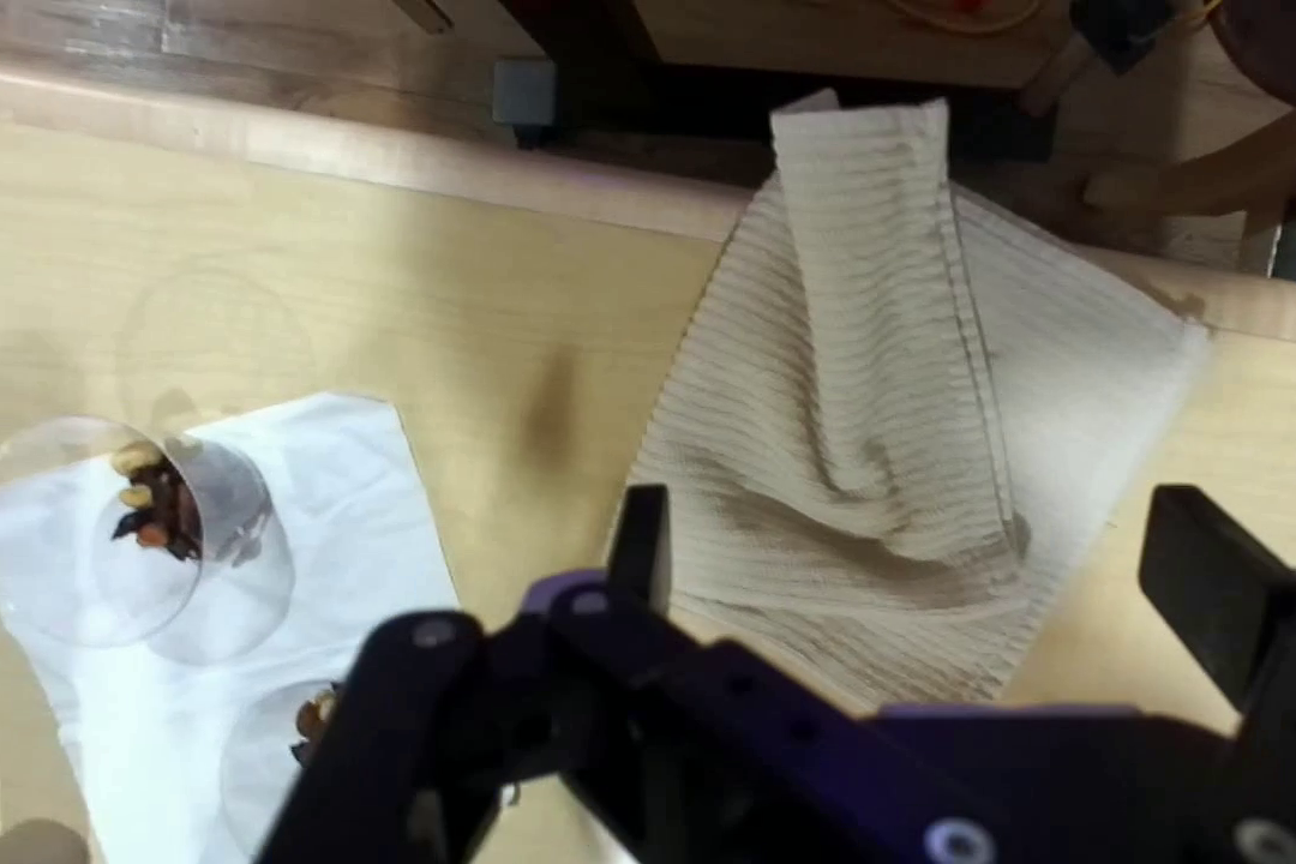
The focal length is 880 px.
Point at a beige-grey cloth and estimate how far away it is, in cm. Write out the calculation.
Position in the image: (857, 514)
Edges: (701, 302), (1104, 515)
Apparent size = √((1104 - 701)² + (515 - 302)²) = 456 px
True size ≈ 19.3 cm
Depth = focal length · true size / apparent size = 880 · 19.3 / 456 = 37.2 cm
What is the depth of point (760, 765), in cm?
8.1
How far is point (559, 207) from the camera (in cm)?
38.3
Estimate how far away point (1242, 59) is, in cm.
108.6
